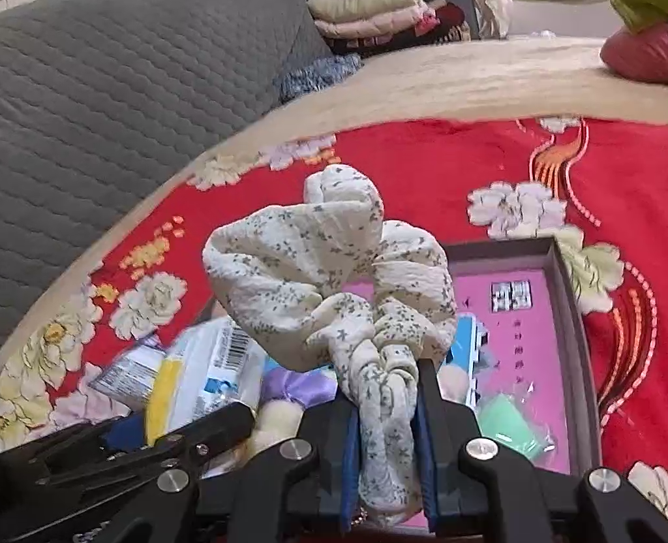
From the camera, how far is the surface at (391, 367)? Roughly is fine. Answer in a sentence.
That's 11 centimetres.

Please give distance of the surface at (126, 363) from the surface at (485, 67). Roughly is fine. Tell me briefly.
Around 111 centimetres.

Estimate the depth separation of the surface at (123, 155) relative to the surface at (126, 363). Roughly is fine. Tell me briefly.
About 52 centimetres further away.

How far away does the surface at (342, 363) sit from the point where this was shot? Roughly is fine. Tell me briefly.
About 11 centimetres from the camera.

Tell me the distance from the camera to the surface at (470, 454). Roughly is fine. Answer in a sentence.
It's roughly 7 centimetres from the lens.

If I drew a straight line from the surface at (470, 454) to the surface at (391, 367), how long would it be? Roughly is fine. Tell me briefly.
About 4 centimetres apart.

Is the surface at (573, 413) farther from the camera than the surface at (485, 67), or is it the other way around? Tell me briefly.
The surface at (485, 67), I'd say.

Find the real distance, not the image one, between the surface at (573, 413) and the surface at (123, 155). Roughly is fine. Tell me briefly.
Looks like 89 centimetres.

